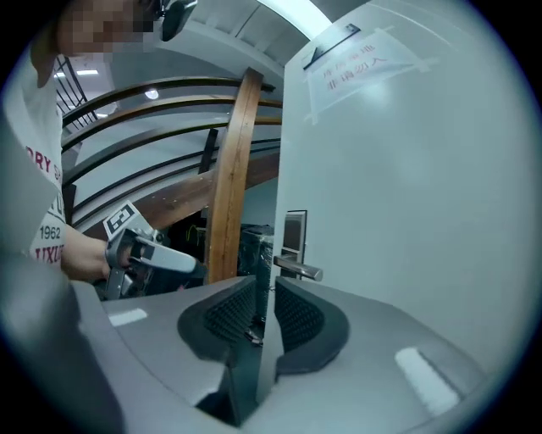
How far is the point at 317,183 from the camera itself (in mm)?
306

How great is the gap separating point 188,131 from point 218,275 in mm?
786

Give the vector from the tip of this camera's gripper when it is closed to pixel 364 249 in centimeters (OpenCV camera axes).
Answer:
(18.3, 0.8, 9.6)

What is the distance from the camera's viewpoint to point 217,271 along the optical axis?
58.7 cm

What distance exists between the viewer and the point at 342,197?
0.249 meters

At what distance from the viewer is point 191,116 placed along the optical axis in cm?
155.7

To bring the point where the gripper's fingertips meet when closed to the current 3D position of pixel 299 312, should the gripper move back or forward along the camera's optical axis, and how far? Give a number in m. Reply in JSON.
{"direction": "back", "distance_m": 0.031}

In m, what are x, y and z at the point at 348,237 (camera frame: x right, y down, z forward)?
(0.157, 0.042, 0.232)

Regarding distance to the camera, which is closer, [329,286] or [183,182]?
[329,286]

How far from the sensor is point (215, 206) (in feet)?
1.950

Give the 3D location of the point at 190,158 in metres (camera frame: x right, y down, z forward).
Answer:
(-1.284, -0.929, 1.763)

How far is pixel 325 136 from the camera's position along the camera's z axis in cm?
29.0

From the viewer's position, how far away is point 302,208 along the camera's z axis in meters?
0.337

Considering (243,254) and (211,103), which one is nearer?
(211,103)

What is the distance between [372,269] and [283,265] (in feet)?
0.591

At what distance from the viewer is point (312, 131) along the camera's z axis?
32.6 centimetres

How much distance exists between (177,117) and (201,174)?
1.851m

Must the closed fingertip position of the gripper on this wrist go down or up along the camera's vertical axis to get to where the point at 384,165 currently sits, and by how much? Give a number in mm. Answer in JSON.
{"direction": "up", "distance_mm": 146}

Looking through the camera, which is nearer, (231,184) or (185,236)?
(231,184)

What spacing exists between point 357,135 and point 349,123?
0.045 meters

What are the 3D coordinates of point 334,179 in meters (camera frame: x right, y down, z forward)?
(0.146, -0.085, 0.268)

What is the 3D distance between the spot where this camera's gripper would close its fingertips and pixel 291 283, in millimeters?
27

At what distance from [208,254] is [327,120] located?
2.340 feet

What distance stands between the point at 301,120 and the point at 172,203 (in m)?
0.710

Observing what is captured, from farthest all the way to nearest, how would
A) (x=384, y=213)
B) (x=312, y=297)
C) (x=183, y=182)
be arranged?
(x=183, y=182), (x=384, y=213), (x=312, y=297)

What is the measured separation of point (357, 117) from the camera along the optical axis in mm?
215

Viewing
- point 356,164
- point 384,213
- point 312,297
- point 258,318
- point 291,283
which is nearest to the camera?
point 312,297
